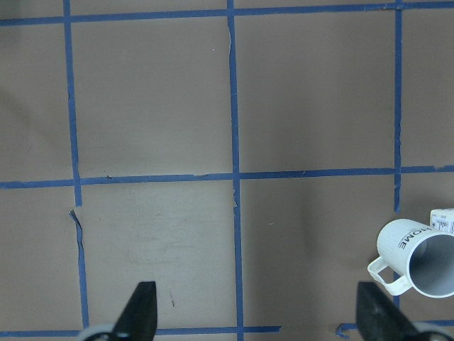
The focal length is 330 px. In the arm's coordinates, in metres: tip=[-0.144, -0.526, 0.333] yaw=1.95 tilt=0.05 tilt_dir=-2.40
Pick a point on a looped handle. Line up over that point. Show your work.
Looped handle: at (396, 288)
Spot straight below the gripper: (241, 196)
Error right in the picture ≈ 0.198 m
Error up in the picture ≈ -0.110 m
Picture right, in the arm's axes = (cos(yaw), sin(yaw)) = (cos(1.95), sin(1.95)) = (-0.370, 0.929)
Picture up, in the arm's axes = (-sin(yaw), cos(yaw)) = (-0.929, -0.370)
Move = error right × picture right + error up × picture up = 0.198 × (-0.370, 0.929) + (-0.110) × (-0.929, -0.370) = (0.029, 0.225) m
New position = tip + move = (-0.144, -0.526) + (0.029, 0.225) = (-0.115, -0.301) m
Length of the move = √(0.029² + 0.225²) = 0.227 m
Lined up already (within 0.02 m)? 0.227 ≥ 0.02, so no
